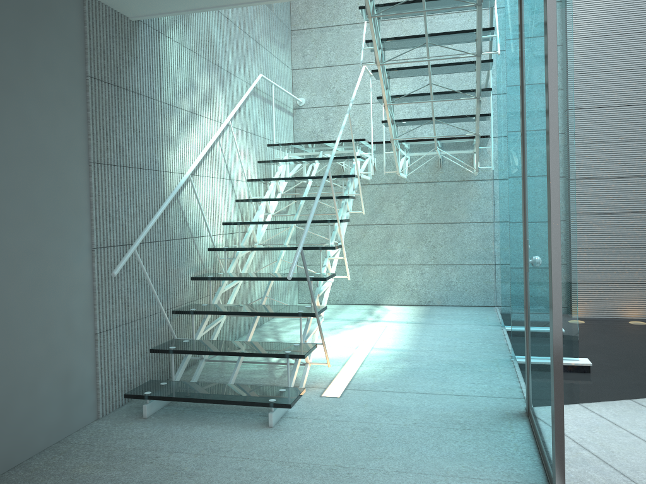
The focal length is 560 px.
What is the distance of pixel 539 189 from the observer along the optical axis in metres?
2.03

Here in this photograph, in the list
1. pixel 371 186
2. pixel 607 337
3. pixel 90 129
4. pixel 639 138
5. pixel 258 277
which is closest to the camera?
pixel 90 129

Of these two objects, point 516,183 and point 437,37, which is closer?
point 516,183

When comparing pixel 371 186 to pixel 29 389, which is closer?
pixel 29 389

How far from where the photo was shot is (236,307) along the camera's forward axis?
3.16 meters

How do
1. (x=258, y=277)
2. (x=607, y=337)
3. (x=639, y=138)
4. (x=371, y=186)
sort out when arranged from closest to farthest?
1. (x=258, y=277)
2. (x=607, y=337)
3. (x=639, y=138)
4. (x=371, y=186)

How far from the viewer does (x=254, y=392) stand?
2622 mm

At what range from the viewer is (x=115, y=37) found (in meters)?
2.84

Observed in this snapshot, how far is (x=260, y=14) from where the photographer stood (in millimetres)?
4901

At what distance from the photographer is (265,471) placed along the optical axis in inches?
81.2

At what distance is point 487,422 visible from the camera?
2472 mm

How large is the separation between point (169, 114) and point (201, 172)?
0.51m

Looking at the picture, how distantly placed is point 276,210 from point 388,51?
76.1 inches

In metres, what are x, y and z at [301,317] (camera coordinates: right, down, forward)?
(-0.12, 0.51, 2.96)

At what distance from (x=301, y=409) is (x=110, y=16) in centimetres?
215

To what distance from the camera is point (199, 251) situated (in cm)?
367

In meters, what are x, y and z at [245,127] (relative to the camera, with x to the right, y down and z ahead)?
(-0.63, -0.76, 4.49)

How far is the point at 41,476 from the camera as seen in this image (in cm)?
207

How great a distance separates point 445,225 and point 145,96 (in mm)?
3268

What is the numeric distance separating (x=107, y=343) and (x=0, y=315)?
67 centimetres

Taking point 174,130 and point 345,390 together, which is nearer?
point 345,390

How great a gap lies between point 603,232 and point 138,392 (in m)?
4.11

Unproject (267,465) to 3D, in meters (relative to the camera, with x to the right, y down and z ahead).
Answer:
(-0.21, 0.92, 2.11)
